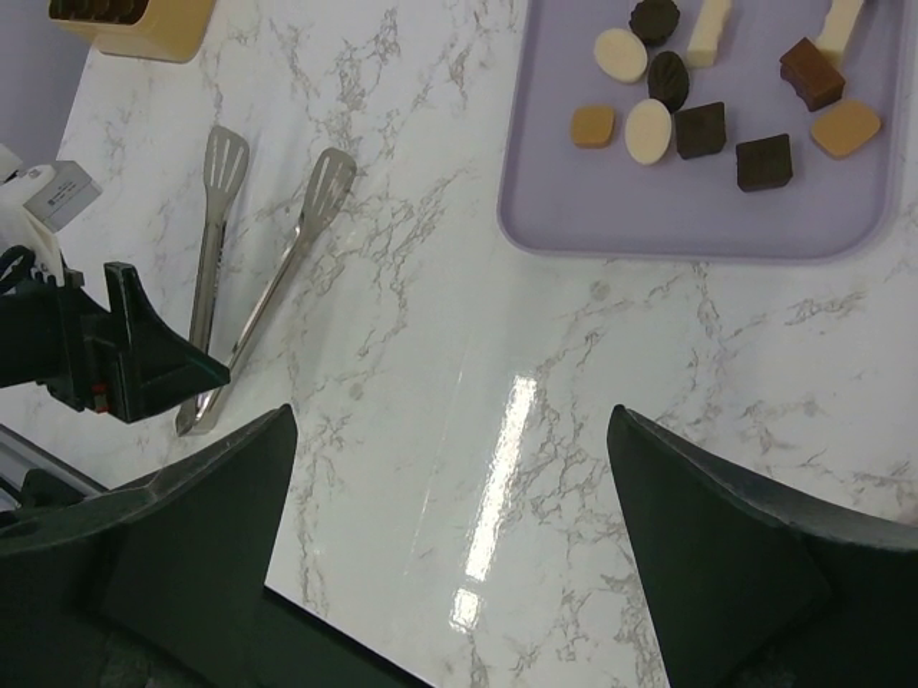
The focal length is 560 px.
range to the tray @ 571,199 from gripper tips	26.4 centimetres.
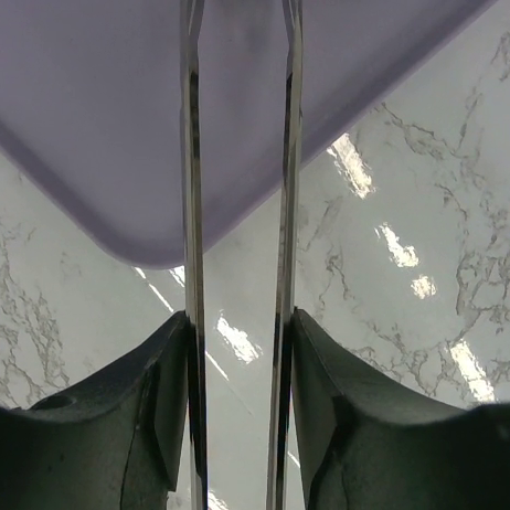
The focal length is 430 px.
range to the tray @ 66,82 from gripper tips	12.5 centimetres.
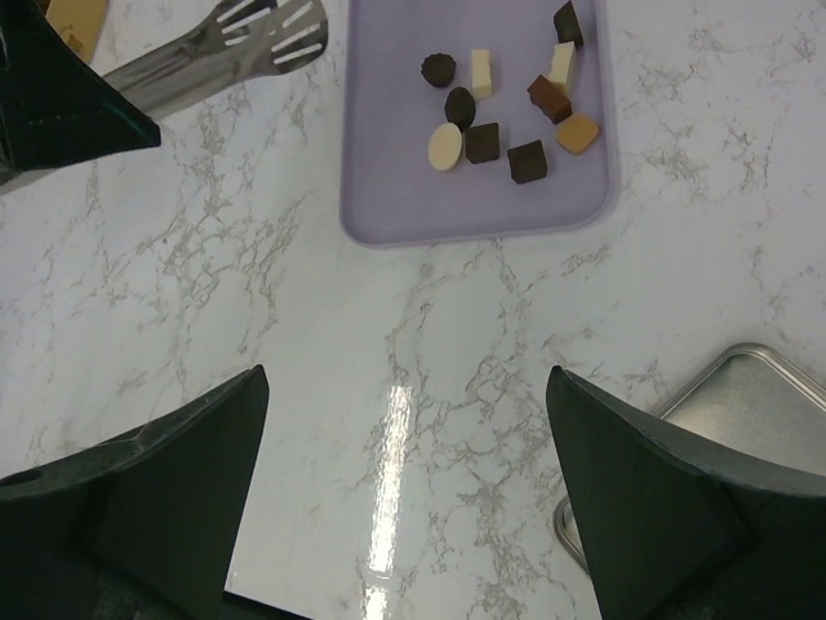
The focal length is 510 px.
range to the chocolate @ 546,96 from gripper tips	32.1 centimetres.
